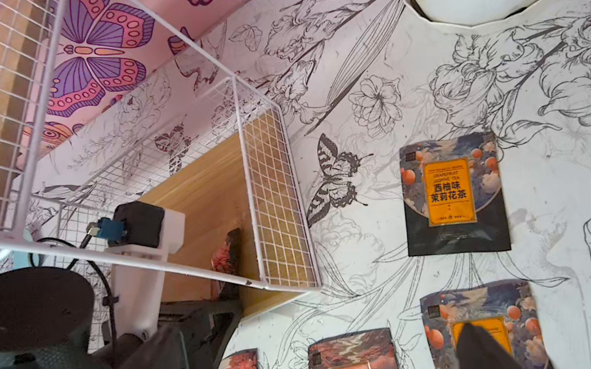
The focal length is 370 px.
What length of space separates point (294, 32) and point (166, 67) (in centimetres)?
25.0

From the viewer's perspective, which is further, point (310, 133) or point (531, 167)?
point (310, 133)

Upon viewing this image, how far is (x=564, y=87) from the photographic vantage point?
266mm

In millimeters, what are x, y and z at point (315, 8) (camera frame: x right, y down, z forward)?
(26, -203, 435)

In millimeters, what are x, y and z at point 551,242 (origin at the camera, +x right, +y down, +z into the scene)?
(179, 37, 255)

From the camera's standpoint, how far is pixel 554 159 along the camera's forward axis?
26.3 cm

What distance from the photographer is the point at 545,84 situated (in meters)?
0.274

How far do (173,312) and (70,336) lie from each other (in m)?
0.105

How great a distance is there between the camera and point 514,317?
0.841ft

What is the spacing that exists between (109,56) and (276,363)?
1.675ft

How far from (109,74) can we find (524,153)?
0.632 metres

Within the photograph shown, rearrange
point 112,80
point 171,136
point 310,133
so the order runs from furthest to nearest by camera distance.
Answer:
point 112,80
point 171,136
point 310,133

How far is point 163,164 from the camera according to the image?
0.534 metres

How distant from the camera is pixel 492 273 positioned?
27.3 cm

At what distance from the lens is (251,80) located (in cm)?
47.3

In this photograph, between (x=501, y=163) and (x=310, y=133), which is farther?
(x=310, y=133)

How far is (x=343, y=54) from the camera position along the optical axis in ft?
1.301

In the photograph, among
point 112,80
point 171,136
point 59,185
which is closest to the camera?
point 171,136

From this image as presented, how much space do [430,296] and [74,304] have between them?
0.235 metres

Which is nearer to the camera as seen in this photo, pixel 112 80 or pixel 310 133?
pixel 310 133

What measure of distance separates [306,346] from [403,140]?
0.192 meters

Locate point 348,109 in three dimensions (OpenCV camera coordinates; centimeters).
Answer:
(5.5, -7.4, 37.7)

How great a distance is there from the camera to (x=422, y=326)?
29.5 centimetres
